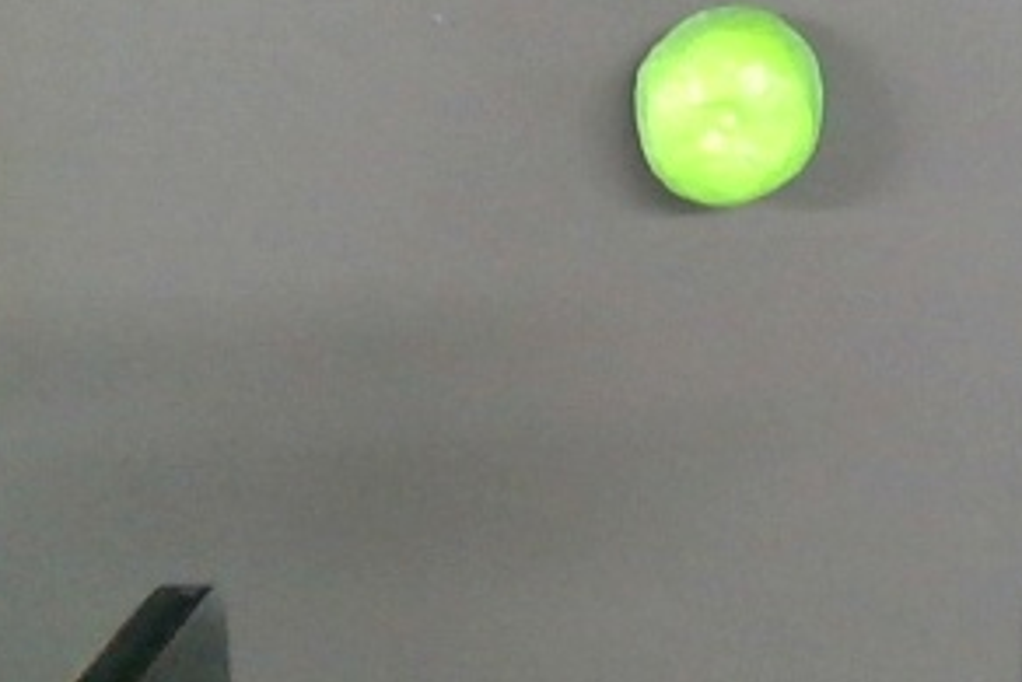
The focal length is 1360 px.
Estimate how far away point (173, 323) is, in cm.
59.5
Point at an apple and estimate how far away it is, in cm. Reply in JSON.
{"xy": [729, 106], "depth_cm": 49.1}
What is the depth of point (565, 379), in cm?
59.3
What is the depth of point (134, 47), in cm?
57.3
